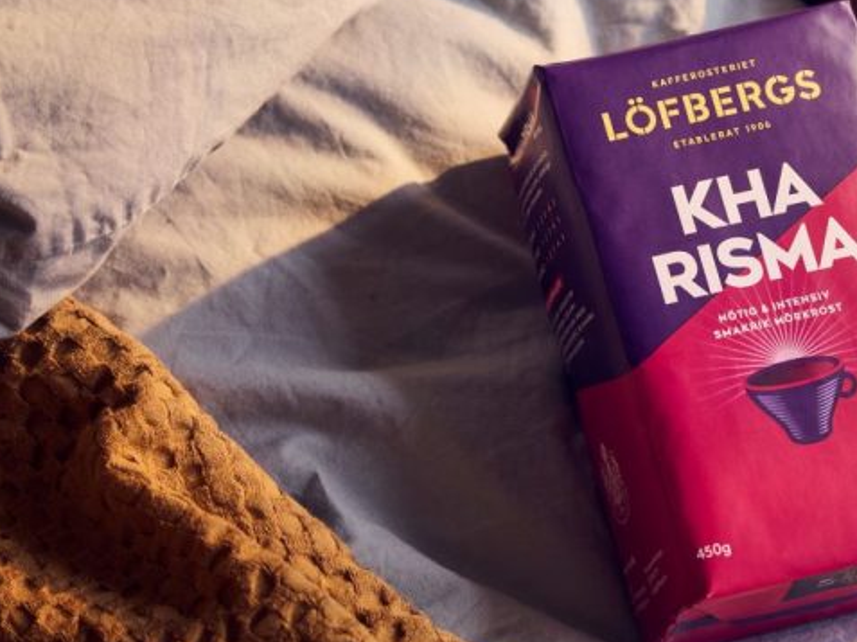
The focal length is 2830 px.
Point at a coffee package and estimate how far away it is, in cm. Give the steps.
Location: (751, 331)
Opposite edges: (669, 44), (829, 612)
Size in pixels = √((829 − 669)² + (612 − 44)²) = 590 px
Actual size ≈ 15.4 cm
Depth = focal length × actual size ÷ size in pixels = 2830 × 15.4 ÷ 590 = 73.9 cm
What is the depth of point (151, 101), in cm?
74.1
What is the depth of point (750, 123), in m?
0.75
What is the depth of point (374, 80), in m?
0.80
